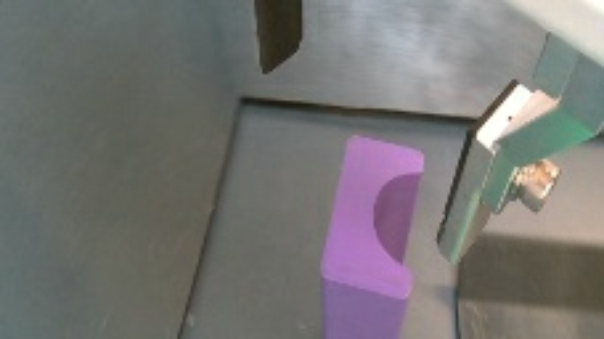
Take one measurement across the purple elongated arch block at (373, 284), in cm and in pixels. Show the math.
Actual span ~ 3.3 cm
Opposite edges: (325, 281), (410, 288)
Span in the image = sqrt((410 - 325)**2 + (288 - 281)**2) = 85 px
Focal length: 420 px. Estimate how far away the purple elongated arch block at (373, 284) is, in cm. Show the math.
Depth = focal length * actual span / span in the image = 420 * 3.3 / 85 = 16.3 cm
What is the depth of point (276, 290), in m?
0.328
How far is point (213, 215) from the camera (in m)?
0.359
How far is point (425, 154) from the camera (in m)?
0.392
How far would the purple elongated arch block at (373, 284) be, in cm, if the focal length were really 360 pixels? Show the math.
Depth = focal length * actual span / span in the image = 360 * 3.3 / 85 = 14.0 cm
